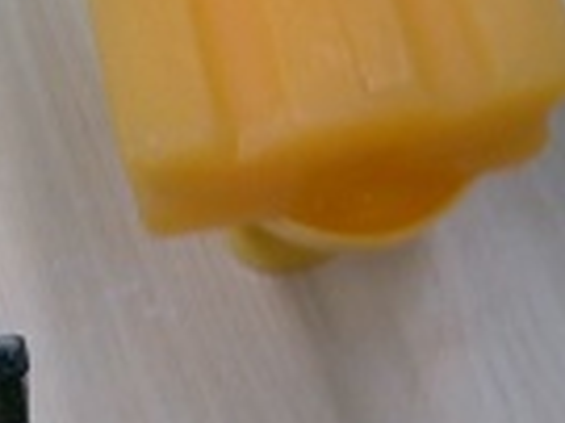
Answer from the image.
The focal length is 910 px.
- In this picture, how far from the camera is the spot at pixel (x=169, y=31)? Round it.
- Around 14 cm.
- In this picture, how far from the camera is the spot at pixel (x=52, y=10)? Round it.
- Around 25 cm.
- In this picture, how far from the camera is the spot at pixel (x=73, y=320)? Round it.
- Around 21 cm.
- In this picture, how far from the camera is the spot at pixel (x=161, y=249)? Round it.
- Around 22 cm.
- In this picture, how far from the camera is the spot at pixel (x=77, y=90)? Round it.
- Around 24 cm.
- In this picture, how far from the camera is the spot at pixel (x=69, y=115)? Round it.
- Around 24 cm.
